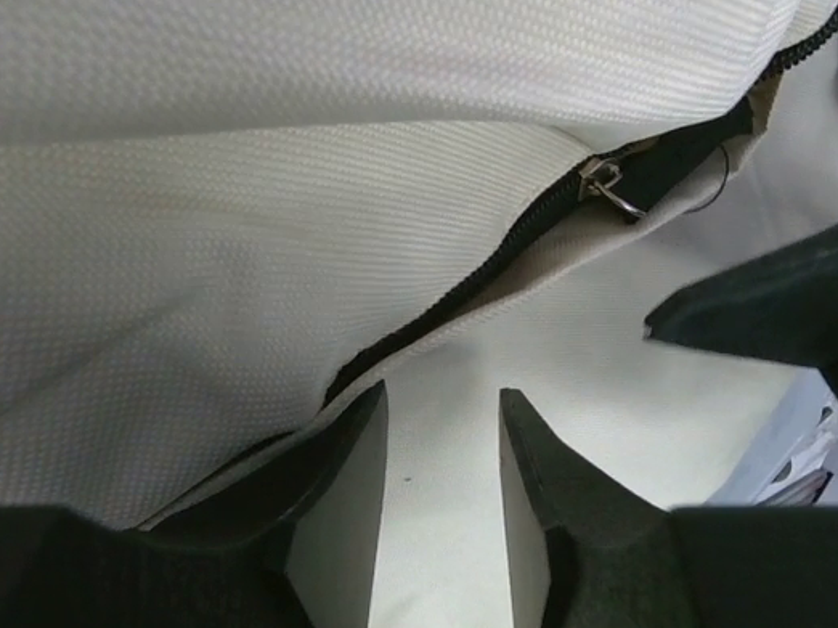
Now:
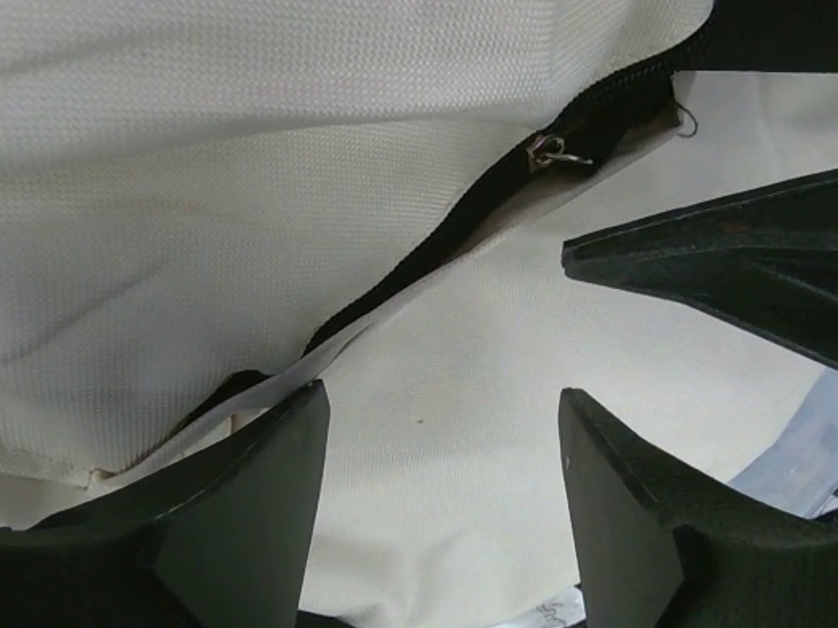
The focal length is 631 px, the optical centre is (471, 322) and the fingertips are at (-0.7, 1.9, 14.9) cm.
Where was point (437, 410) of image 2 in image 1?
[424, 468]
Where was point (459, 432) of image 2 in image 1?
[438, 493]
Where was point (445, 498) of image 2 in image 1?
[412, 558]
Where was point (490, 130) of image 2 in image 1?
[556, 144]
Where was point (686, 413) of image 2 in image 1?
[654, 460]
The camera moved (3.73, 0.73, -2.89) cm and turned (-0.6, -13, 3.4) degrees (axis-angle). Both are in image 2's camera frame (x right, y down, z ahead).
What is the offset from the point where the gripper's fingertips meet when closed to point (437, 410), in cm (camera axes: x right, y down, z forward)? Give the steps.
Match in image 1: (424, 468)
Lens distortion: small
Without the rotation = (424, 468) rotated by (0.6, 13, -3.4) degrees = (577, 461)
Disparity in x = 577 - 437 = 140 px
Pixels from centre = 577 - 471 = 106 px
Depth = (focal length × move right - pixels from centre × move ahead) / disparity = (631 × 3.73 - 106 × (-2.89)) / 140 = (2353.63 - (-306.34)) / 140 = 2659.97 / 140 = 19.0 cm
Right of the camera = (x - centre x) × depth / focal length = (437 - 471) × 19.0 / 631 = -1.0 cm
Down from the camera = (y - centre y) × depth / focal length = (410 - 322) × 19.0 / 631 = 2.6 cm
Offset = (right, down, depth) - fingertips = (-1.0, 2.6, 19.0) - (-0.7, 1.9, 14.9) = (-0.3, 0.7, 4.1) cm
Between the fingers? no
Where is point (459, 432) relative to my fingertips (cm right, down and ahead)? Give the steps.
Match in image 1: (438, 493)
Lens distortion: small
Without the rotation = (438, 493) rotated by (0.6, 13, -3.4) degrees = (592, 486)
Disparity in x = 592 - 459 = 133 px
Pixels from centre = 592 - 471 = 121 px
Depth = (focal length × move right - pixels from centre × move ahead) / disparity = (631 × 3.73 - 121 × (-2.89)) / 133 = (2353.63 - (-349.69)) / 133 = 2703.32 / 133 = 20.3 cm
Right of the camera = (x - centre x) × depth / focal length = (459 - 471) × 20.3 / 631 = -0.4 cm
Down from the camera = (y - centre y) × depth / focal length = (432 - 322) × 20.3 / 631 = 3.5 cm
Offset = (right, down, depth) - fingertips = (-0.4, 3.5, 20.3) - (-0.7, 1.9, 14.9) = (0.3, 1.6, 5.4) cm
Between the fingers? no
